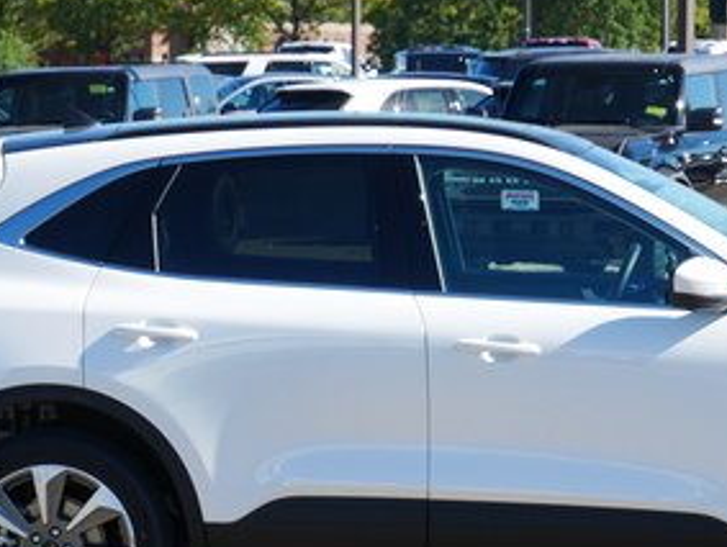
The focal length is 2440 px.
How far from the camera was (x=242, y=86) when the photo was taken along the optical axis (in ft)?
123

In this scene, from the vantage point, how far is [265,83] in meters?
36.6

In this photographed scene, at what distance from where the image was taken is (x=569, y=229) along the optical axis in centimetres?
715

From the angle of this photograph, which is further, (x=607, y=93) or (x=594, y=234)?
(x=607, y=93)

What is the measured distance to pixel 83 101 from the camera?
22638mm

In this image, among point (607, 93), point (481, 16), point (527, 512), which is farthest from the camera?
point (481, 16)

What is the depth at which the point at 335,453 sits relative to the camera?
7.08 meters

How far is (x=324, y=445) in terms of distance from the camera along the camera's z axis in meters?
7.08

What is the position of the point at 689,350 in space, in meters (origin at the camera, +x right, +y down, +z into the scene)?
(0.94, 0.22, 6.99)

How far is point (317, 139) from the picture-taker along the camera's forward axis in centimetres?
734

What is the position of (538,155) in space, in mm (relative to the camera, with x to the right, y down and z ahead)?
(517, -350, 7236)

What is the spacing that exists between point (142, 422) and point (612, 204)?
151cm

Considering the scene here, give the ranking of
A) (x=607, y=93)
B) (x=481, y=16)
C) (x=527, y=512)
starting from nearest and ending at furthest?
(x=527, y=512)
(x=607, y=93)
(x=481, y=16)

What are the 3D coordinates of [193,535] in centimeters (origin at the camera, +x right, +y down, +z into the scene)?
(-49, 76, 711)

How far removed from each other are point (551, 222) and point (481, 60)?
1406 inches

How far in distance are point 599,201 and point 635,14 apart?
69.5 m

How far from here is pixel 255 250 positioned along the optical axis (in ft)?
23.8

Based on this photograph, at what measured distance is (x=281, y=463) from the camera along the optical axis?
709 centimetres

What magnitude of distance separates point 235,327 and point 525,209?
0.93 metres

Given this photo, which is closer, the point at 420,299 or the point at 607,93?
the point at 420,299

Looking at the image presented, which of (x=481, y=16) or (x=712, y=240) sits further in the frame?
(x=481, y=16)

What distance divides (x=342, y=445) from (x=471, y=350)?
467 mm

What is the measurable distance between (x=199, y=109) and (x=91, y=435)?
17175 mm
